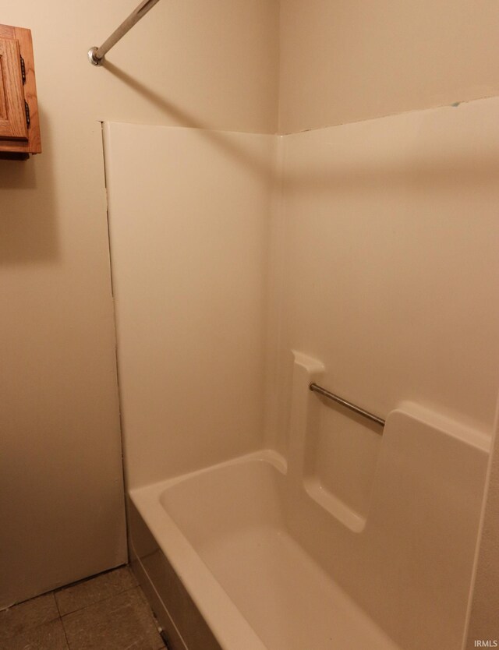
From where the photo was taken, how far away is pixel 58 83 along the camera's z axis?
1.42 m

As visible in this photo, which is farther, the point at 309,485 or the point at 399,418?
the point at 309,485

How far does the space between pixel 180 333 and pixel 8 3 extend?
1.15 metres

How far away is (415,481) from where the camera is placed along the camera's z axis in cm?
132

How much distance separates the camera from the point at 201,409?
6.21ft

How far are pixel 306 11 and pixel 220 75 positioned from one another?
1.23ft

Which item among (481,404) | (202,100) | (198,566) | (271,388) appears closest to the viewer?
(481,404)

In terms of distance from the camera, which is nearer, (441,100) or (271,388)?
(441,100)

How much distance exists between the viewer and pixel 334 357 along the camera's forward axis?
65.1 inches

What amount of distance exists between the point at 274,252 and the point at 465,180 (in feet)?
2.86

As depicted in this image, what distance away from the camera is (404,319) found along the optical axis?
4.47ft

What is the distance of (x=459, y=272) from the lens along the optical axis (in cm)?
119

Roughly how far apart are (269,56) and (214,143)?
0.42m

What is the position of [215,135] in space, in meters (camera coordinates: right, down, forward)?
(-0.13, -0.71, 1.70)

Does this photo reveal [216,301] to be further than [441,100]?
Yes

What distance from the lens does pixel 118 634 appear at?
160 centimetres

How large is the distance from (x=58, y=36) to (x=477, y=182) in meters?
1.29

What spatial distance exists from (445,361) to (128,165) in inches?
46.7

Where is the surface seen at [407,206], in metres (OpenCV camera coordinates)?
(0.46, -0.34, 1.31)

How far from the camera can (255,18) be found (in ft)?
5.58

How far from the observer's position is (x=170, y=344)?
1763mm

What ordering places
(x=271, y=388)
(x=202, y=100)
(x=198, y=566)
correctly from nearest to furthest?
(x=198, y=566)
(x=202, y=100)
(x=271, y=388)

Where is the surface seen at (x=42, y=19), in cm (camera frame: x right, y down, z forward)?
(-62, -91, 135)
